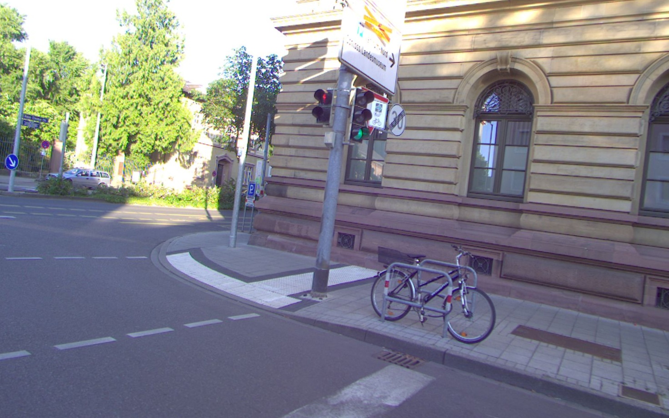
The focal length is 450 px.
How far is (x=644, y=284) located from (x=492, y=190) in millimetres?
3205

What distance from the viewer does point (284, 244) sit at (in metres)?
11.3

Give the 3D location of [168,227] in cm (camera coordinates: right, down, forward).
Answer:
(-560, 59, 1531)

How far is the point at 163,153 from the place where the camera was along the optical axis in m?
42.2

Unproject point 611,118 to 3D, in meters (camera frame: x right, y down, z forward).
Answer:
(4.90, -1.55, 7.83)

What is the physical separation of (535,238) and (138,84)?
130 ft

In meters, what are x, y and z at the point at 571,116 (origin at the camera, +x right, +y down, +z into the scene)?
(4.38, -1.65, 8.16)

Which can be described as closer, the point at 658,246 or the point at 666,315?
the point at 666,315

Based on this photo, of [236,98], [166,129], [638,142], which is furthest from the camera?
[166,129]

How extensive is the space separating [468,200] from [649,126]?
3.40 meters

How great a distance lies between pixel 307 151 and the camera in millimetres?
11297

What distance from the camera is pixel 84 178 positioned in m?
32.5

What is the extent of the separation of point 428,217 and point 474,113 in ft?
7.69

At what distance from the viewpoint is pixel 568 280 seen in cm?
788

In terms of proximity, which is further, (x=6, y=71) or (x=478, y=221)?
(x=6, y=71)

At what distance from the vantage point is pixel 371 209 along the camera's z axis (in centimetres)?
1062

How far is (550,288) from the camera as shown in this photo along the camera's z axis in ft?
26.6

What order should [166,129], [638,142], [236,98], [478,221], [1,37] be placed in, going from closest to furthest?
[638,142]
[478,221]
[236,98]
[166,129]
[1,37]

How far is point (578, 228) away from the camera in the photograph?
7947mm

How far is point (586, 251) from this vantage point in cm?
774

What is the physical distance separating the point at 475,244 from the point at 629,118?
11.2 ft

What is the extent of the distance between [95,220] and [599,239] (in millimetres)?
13691

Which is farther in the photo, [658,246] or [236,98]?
[236,98]
